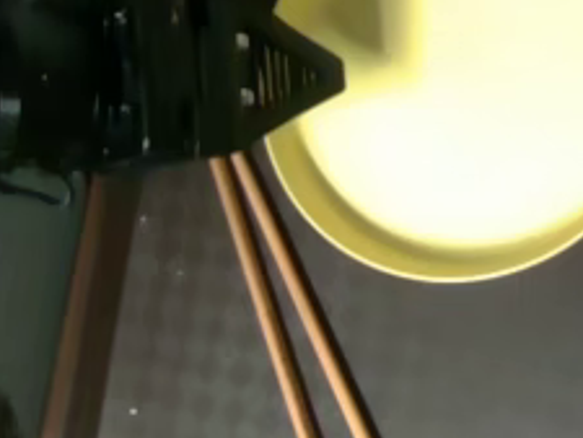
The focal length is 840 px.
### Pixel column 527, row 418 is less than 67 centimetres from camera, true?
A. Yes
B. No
A.

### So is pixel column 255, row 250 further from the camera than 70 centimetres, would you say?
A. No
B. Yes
A.

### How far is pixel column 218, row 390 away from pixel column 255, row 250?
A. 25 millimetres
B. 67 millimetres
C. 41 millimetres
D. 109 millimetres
B.

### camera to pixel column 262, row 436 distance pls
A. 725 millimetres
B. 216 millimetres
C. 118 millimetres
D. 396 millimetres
D.

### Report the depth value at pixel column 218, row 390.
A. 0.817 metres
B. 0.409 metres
B.

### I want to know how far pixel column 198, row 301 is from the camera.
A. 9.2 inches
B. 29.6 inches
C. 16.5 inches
C.

